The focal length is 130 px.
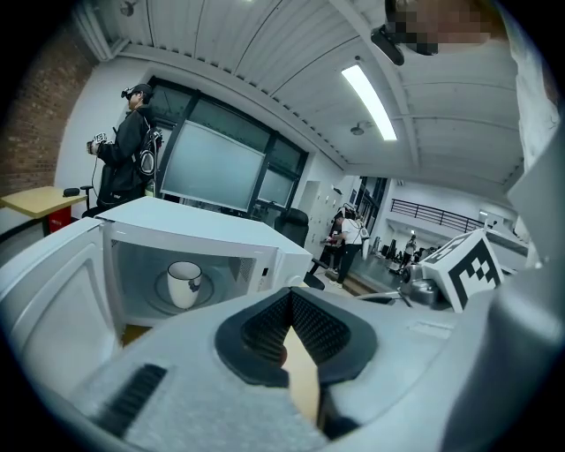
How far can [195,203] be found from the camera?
6.961ft

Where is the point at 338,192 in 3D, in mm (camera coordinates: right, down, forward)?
(1231, -767, 2897)

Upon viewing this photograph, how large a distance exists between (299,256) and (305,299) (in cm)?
23.3

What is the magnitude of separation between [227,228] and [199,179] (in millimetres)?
2355

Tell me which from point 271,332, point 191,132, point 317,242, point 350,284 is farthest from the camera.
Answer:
point 317,242

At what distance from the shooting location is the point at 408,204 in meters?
4.160

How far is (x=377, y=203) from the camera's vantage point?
15.331 feet

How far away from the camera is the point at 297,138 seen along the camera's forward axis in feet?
8.320

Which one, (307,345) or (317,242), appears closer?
(307,345)

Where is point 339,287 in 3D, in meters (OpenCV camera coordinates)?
(1.063, 1.213, 2.362)

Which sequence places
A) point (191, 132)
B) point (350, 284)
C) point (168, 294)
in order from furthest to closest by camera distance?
point (350, 284), point (191, 132), point (168, 294)

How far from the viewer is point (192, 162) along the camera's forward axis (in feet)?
6.290

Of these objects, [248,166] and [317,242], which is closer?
[248,166]

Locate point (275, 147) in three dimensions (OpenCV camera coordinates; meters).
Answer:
(-0.193, -1.660, 2.616)

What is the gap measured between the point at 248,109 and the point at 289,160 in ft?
4.448

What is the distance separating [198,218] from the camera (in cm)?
29.6

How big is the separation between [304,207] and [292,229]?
4.368ft

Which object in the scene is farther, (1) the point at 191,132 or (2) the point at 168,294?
(1) the point at 191,132

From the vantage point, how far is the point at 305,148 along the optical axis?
2.838 metres

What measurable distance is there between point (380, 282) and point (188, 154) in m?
4.474

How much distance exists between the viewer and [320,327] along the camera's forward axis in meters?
0.071

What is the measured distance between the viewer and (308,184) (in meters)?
2.767

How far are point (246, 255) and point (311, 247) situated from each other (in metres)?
2.728
